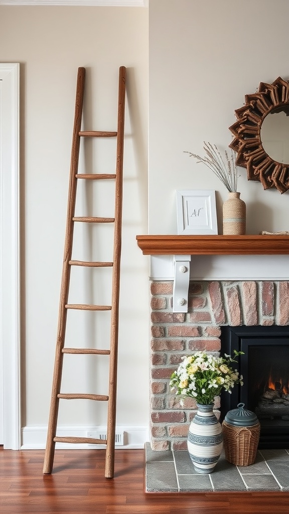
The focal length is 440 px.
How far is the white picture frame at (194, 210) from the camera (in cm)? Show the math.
Endpoints: (196, 190), (196, 234)
True size: about 23.9 cm
Size in pixels = 234 - 190 = 44 px
Depth = focal length * true size / size in pixels = 440 * 23.9 / 44 = 239.0 cm
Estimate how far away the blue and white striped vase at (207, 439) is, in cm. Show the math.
Endpoints: (204, 405), (204, 474)
True size: about 34.6 cm
Size in pixels = 474 - 405 = 69 px
Depth = focal length * true size / size in pixels = 440 * 34.6 / 69 = 220.6 cm
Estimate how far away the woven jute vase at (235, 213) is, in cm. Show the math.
Endpoints: (234, 192), (234, 235)
True size: about 22.6 cm
Size in pixels = 235 - 192 = 43 px
Depth = focal length * true size / size in pixels = 440 * 22.6 / 43 = 231.3 cm
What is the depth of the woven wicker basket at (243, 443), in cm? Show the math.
Endpoints: (240, 426), (240, 466)
True size: about 20.5 cm
Size in pixels = 466 - 426 = 40 px
Depth = focal length * true size / size in pixels = 440 * 20.5 / 40 = 225.5 cm
